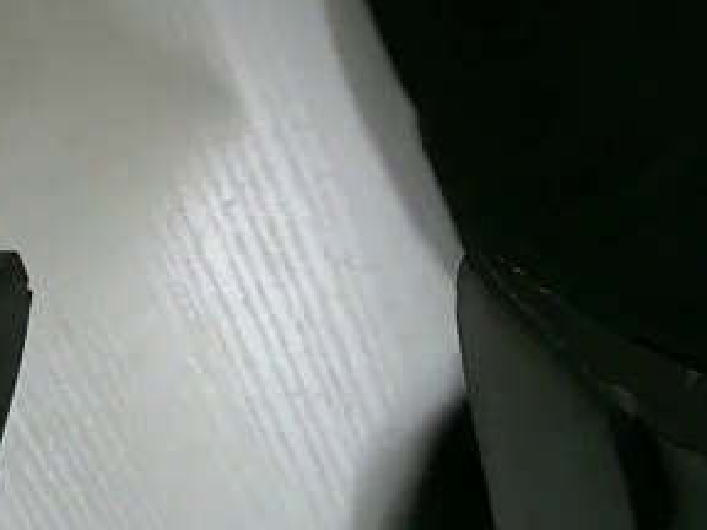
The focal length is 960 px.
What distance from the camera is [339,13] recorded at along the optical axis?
196 millimetres

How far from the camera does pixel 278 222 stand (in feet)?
0.674

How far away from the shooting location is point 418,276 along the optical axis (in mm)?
225

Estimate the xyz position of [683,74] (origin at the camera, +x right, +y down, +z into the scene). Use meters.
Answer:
(0.074, -0.043, 0.216)

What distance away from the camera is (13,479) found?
200 mm

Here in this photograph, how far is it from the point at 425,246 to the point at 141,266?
66 millimetres

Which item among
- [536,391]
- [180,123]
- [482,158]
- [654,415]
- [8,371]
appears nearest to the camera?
[654,415]

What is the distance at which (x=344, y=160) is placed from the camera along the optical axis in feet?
0.680

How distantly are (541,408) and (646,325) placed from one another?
0.457 feet

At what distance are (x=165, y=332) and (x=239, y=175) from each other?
0.037 metres

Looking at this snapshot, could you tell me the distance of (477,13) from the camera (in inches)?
7.91

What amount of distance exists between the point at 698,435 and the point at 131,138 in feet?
0.437

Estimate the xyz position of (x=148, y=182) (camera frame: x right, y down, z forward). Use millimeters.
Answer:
(-41, -17, 191)

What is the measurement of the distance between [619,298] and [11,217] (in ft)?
0.464

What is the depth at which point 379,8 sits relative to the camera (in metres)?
0.197

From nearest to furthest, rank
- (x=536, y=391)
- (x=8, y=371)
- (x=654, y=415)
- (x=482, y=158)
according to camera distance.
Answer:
1. (x=654, y=415)
2. (x=536, y=391)
3. (x=8, y=371)
4. (x=482, y=158)

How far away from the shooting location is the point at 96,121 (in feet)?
0.597

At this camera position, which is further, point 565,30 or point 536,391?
point 565,30

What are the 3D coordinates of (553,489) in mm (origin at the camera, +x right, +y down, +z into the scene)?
(21, 24, 106)

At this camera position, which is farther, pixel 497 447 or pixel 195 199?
pixel 195 199

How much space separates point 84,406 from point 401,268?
0.076 metres

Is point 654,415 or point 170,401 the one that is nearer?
point 654,415

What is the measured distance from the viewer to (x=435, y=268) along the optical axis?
22.6cm
